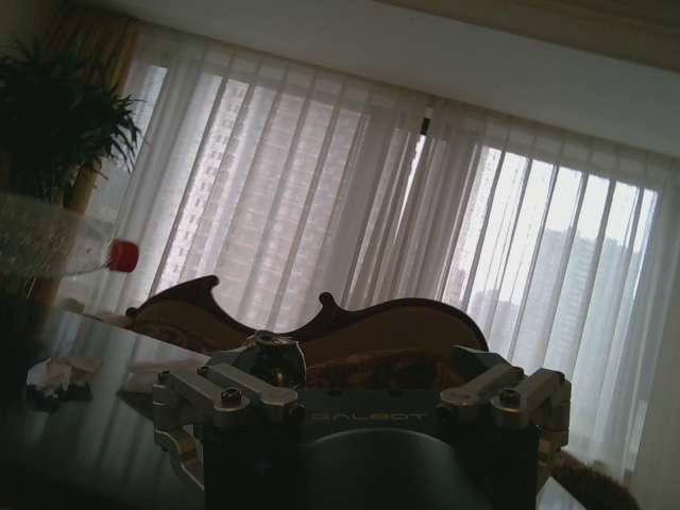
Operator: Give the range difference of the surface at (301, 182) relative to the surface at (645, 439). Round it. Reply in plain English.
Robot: The camera's distance to the surface at (301, 182) is greater than its distance to the surface at (645, 439) by 0.7 m.
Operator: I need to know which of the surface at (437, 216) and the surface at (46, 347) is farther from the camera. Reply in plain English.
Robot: Checking the surface at (437, 216) against the surface at (46, 347), the farther from the camera turns out to be the surface at (437, 216).
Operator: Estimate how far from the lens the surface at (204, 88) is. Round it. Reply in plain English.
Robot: From the viewpoint of this photo, the surface at (204, 88) is 2.7 m away.
